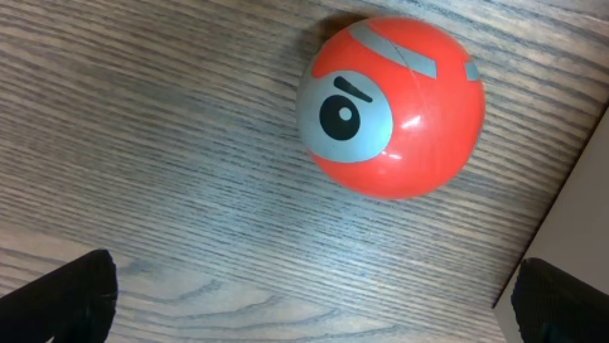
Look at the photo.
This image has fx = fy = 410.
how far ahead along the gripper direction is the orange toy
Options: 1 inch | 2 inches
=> 1 inch
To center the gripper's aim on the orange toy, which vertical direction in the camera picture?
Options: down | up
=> up
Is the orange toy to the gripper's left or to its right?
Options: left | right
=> right
